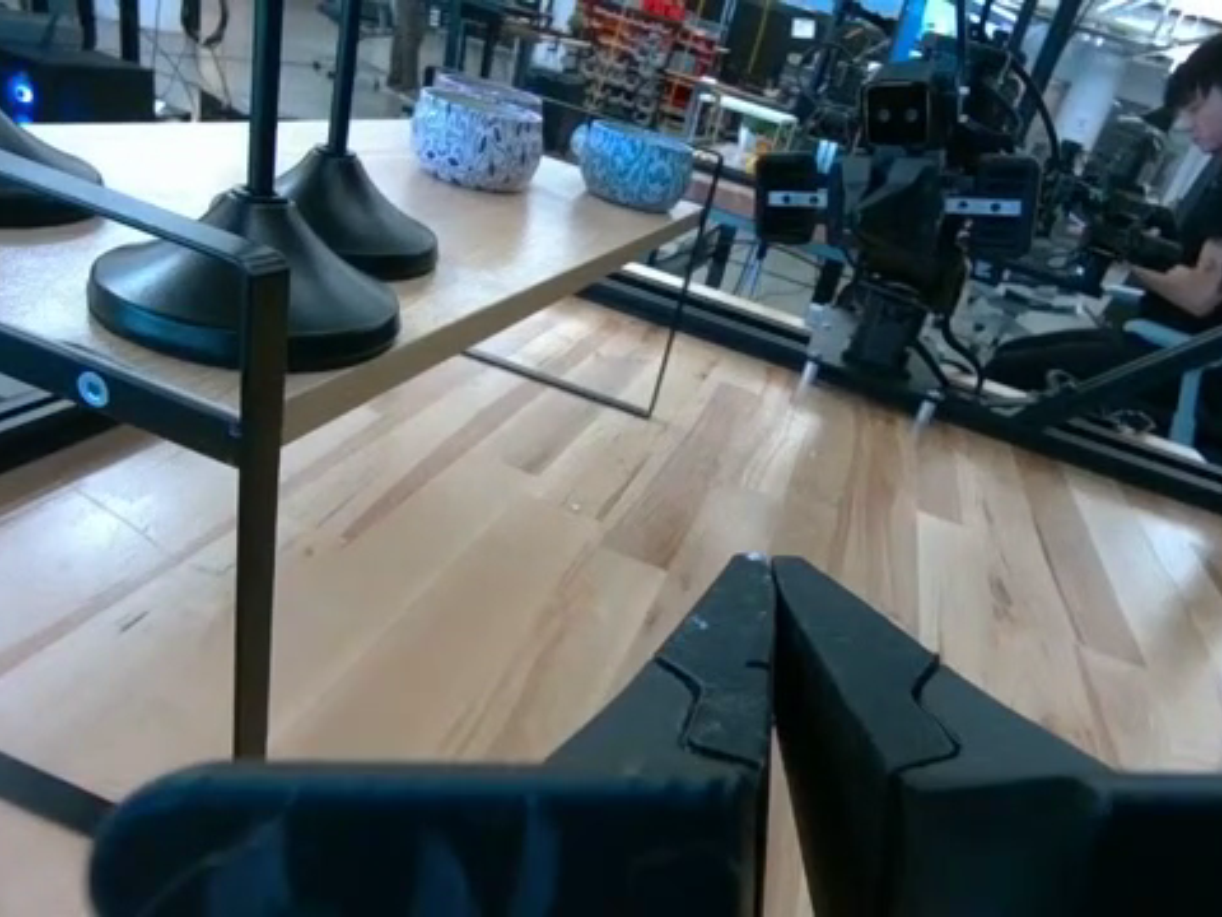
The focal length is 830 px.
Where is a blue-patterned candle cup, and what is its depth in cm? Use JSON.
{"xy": [477, 138], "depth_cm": 38.7}
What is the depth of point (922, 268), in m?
0.700
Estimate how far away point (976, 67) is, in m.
0.581
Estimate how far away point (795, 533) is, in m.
0.494
